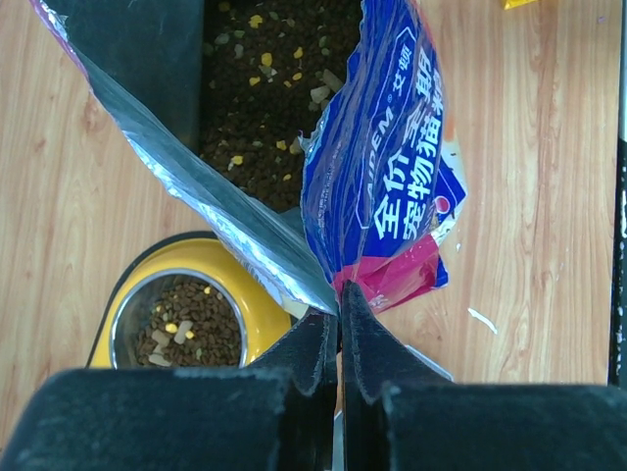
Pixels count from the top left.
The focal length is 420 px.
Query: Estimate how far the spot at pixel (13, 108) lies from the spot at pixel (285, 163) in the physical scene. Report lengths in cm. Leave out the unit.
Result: 35.2
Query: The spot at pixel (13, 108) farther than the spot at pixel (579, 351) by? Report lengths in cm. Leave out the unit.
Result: 16.5
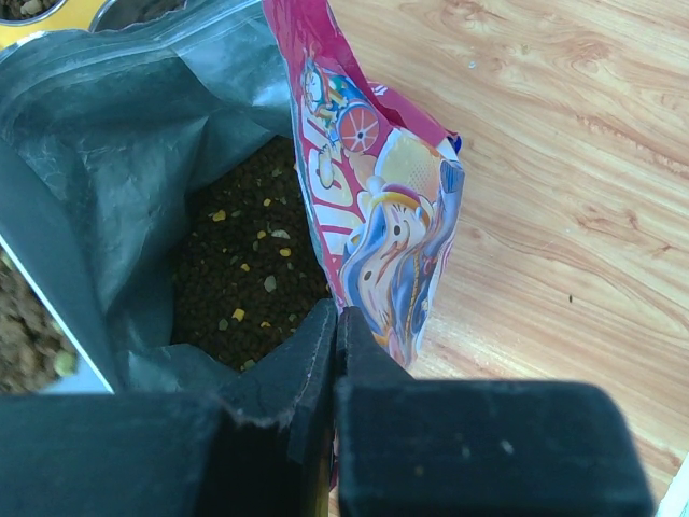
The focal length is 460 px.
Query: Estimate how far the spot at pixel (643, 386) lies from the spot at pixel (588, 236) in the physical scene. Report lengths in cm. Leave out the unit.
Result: 14.8
